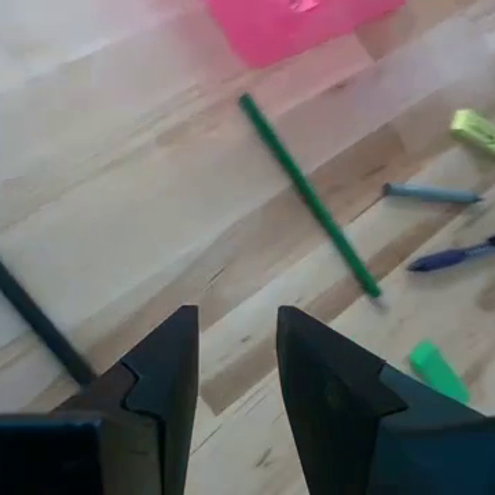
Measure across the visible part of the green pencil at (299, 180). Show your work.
True size ≈ 16.3 cm
Edges: (242, 96), (378, 297)
Apparent size = sqrt((378 - 242)^2 + (297 - 96)^2) = 243 px
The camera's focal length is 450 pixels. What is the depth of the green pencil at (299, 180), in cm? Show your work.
Distance = focal length * true size / apparent size = 450 * 16.3 / 243 = 30.2 cm
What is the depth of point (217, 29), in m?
0.306
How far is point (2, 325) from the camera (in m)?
0.233
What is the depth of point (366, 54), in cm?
34.2
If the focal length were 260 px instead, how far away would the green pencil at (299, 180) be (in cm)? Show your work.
Distance = focal length * true size / apparent size = 260 * 16.3 / 243 = 17.4 cm
